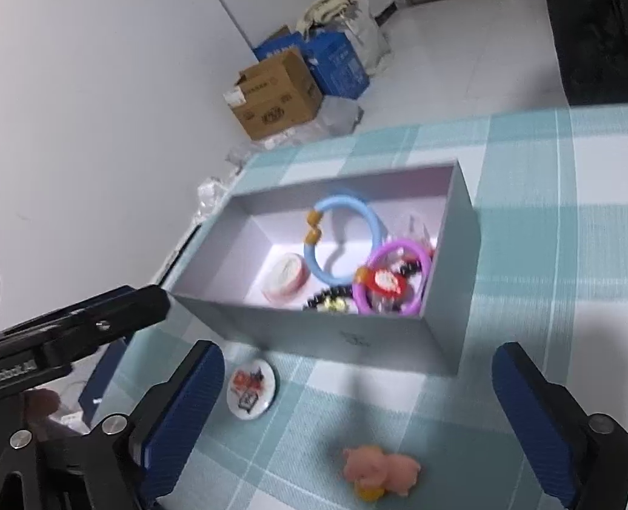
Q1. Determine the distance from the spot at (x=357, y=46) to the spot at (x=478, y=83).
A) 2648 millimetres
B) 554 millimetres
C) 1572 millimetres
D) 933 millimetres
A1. B)

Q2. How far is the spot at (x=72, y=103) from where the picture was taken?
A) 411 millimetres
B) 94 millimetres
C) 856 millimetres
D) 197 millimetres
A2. C)

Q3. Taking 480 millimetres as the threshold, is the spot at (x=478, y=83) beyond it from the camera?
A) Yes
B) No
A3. A)

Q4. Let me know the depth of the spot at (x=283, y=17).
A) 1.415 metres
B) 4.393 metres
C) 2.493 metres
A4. A)

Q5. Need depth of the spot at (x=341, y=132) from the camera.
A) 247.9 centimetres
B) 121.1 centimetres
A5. B)

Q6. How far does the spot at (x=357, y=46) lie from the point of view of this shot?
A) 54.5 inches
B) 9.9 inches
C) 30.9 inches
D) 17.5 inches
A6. A)

